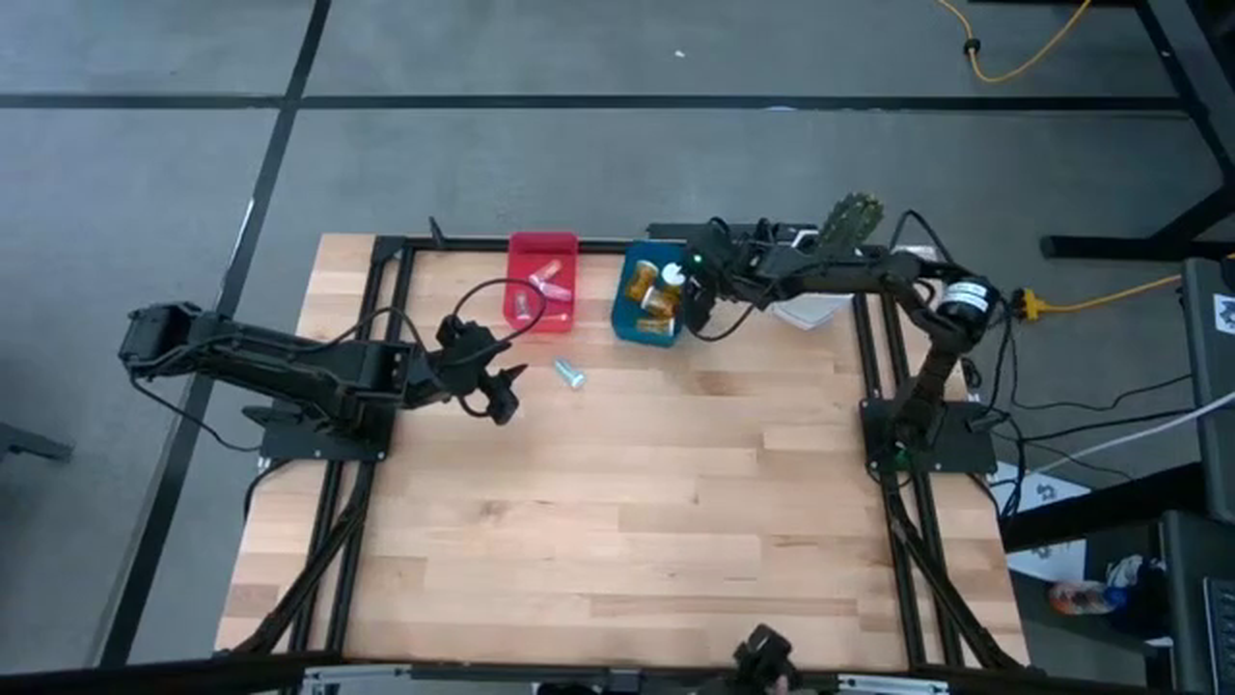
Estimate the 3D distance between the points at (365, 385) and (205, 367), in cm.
20.6
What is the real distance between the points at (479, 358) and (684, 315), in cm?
35.3
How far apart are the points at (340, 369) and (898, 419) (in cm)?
79.8
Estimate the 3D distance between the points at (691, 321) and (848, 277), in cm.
30.9
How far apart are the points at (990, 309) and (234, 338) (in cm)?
88.0
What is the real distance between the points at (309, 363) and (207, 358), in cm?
11.1
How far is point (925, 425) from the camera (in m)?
0.906
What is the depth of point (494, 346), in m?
0.857
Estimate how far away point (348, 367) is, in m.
0.770
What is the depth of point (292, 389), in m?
0.862
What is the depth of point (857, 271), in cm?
76.1
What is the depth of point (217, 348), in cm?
71.1
